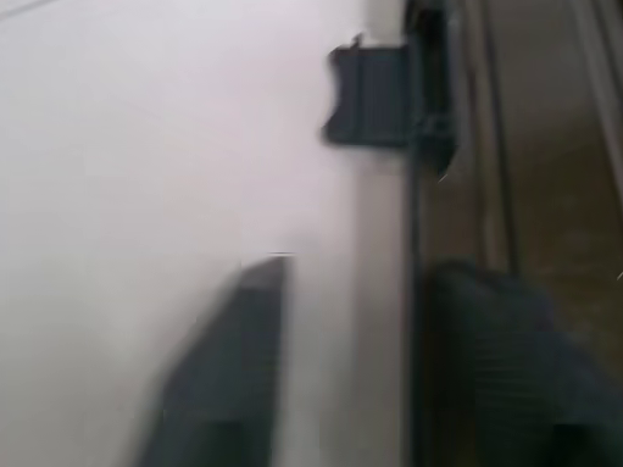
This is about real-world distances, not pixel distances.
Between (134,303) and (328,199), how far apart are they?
0.158ft

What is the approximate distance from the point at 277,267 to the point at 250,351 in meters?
0.039

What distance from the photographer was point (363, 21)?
0.446 ft

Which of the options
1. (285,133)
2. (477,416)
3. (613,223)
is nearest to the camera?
(477,416)

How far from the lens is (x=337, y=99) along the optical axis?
11.8 centimetres

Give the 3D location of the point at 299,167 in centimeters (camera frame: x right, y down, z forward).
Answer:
(-0.3, -1.6, 11.7)

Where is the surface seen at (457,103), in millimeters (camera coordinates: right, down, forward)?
(33, -29, 107)

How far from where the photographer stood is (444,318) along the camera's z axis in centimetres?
7.9

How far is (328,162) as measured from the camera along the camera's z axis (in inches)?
4.62

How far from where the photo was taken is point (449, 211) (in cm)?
9.8

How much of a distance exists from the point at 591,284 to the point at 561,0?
0.251ft

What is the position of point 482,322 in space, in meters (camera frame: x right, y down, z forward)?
(0.025, 0.013, 0.071)

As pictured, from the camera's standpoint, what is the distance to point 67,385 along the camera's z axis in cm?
9.1

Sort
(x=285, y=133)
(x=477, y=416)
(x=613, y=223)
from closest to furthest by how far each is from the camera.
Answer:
(x=477, y=416) → (x=613, y=223) → (x=285, y=133)

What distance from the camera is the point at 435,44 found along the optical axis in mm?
112

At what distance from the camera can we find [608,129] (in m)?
0.105

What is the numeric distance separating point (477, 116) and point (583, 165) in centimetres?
2.5

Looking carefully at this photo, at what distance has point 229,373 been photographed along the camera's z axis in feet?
0.211

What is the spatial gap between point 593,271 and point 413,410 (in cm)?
4.5

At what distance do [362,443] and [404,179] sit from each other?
5.3 cm

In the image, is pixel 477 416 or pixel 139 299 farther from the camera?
pixel 139 299

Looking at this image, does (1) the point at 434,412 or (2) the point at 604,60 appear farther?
(2) the point at 604,60

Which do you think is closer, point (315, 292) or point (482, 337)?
point (482, 337)
